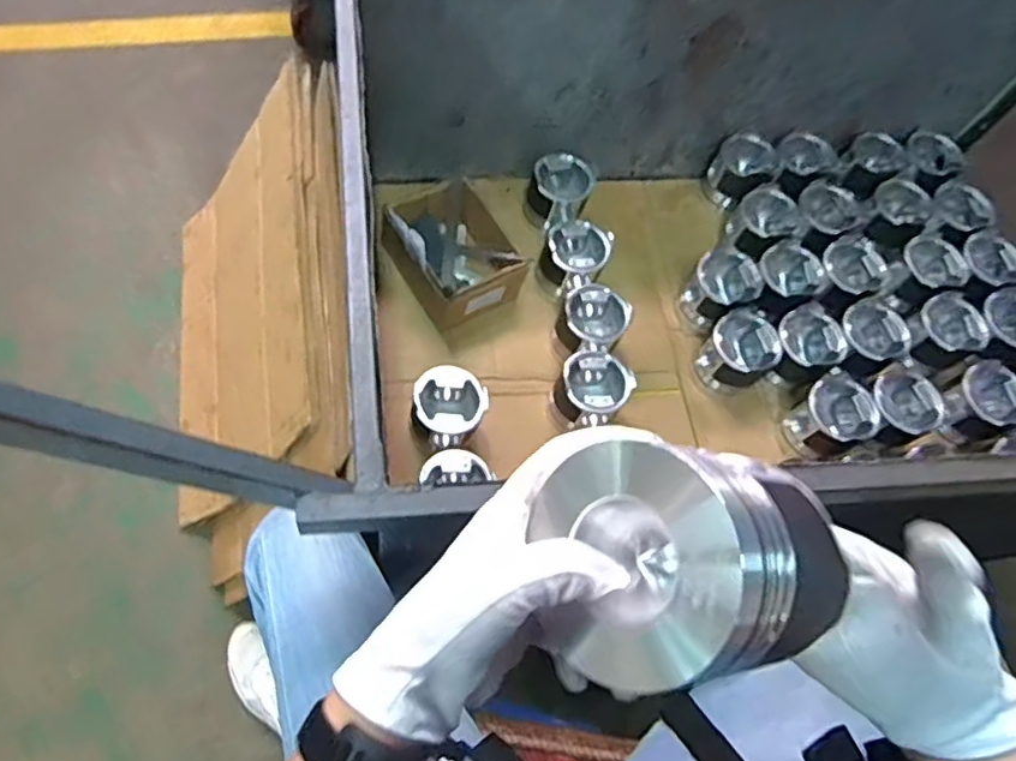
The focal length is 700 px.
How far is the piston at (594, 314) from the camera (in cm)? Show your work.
Endpoints: (557, 318), (632, 318)
Real size ≈ 11.3 cm
Apparent size = 632 - 557 = 75 px
Depth = focal length · real size / apparent size = 700 · 11.3 / 75 = 105.5 cm
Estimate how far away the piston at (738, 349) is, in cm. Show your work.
Endpoints: (696, 356), (783, 355)
Real size ≈ 13.1 cm
Apparent size = √((783 - 696)² + (356 - 355)²) = 87 px
Depth = focal length · real size / apparent size = 700 · 13.1 / 87 = 105.4 cm
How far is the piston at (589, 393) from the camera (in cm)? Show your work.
Endpoints: (553, 388), (635, 388)
Real size ≈ 11.9 cm
Apparent size = 635 - 553 = 82 px
Depth = focal length · real size / apparent size = 700 · 11.9 / 82 = 101.6 cm
